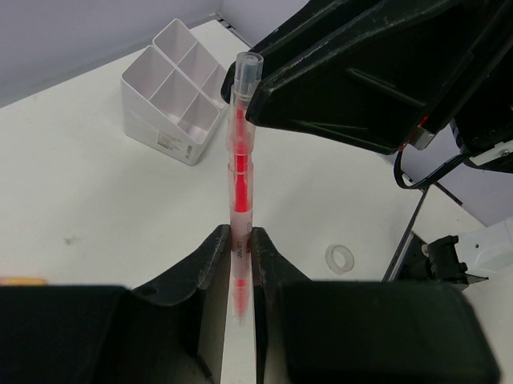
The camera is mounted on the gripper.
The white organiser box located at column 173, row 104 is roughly 17.0 cm across.
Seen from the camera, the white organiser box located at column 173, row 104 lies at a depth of 59.3 cm.
